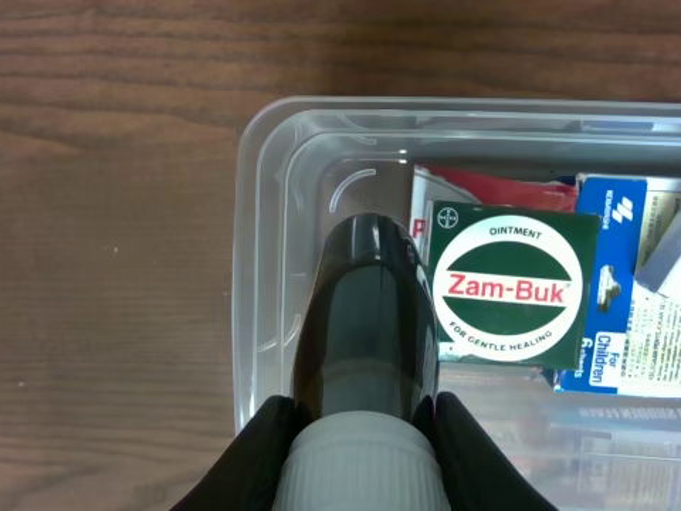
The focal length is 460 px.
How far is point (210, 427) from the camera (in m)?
0.26
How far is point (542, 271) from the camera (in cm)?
17.1
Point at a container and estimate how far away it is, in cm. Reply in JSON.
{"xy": [612, 453], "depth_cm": 24.4}
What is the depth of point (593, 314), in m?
0.21
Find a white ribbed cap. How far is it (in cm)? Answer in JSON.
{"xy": [361, 467], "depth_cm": 7.0}
